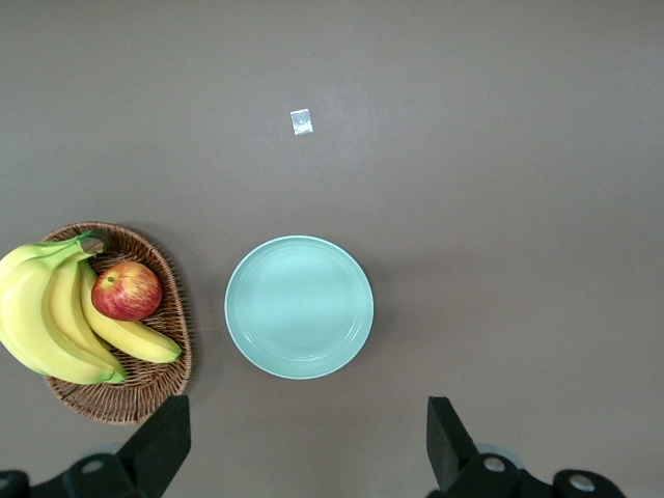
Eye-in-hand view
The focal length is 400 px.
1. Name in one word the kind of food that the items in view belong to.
Fruit
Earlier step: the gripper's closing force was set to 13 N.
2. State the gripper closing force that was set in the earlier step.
13 N
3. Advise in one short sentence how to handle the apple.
Grip it gently around its sides to avoid bruising it.
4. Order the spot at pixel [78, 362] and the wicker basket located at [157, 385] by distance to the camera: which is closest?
the spot at pixel [78, 362]
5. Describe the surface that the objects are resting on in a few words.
A plain gray surface
